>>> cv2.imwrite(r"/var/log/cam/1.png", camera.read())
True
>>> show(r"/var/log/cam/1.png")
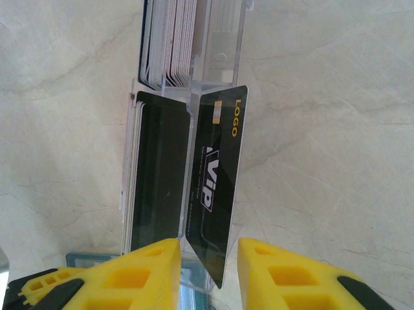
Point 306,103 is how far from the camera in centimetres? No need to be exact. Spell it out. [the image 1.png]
Nineteen centimetres.
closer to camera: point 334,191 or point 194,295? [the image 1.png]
Point 334,191.
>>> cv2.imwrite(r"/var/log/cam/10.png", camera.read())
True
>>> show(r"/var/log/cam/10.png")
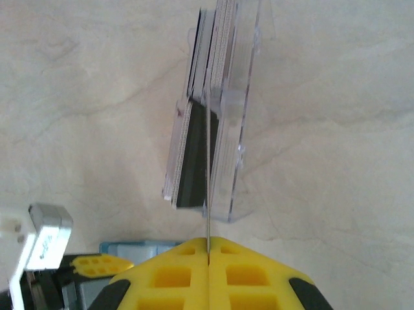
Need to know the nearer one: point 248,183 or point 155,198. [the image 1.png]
Point 155,198.
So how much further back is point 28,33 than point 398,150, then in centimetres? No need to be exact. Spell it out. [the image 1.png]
Nine centimetres.
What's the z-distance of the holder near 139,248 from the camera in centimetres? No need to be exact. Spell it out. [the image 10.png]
Thirty-two centimetres.
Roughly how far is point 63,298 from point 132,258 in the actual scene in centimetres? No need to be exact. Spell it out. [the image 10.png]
Eleven centimetres.
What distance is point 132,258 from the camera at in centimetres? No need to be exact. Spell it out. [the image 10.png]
Thirty-two centimetres.
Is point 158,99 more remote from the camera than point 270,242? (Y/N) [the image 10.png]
Y.
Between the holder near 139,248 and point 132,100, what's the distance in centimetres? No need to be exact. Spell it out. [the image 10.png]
Twenty centimetres.
